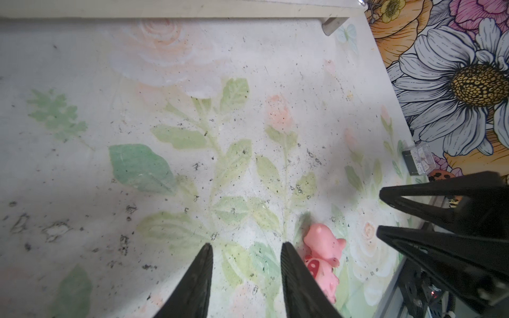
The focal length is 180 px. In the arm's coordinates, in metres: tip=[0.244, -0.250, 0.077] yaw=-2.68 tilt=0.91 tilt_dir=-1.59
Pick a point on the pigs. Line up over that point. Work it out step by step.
Pigs: pixel (323, 244)
Spot straight below the gripper: (205, 241)
Offset right in the picture ≈ 0.119 m
Offset up in the picture ≈ -0.009 m
Picture right, in the arm's axes = (cos(yaw), sin(yaw)) = (cos(-2.68), sin(-2.68)) = (-0.895, -0.445)
Picture up, in the arm's axes = (-sin(yaw), cos(yaw)) = (0.445, -0.895)
Move = offset right × picture right + offset up × picture up = 0.119 × (-0.895, -0.445) + (-0.009) × (0.445, -0.895) = (-0.111, -0.045) m
Target = tip + move = (0.244, -0.250) + (-0.111, -0.045) = (0.133, -0.295) m
Distance to move = √((-0.111)² + (-0.045)²) = 0.120 m
Lined up to begin with (within 0.02 m)? 0.120 ≥ 0.02, so no
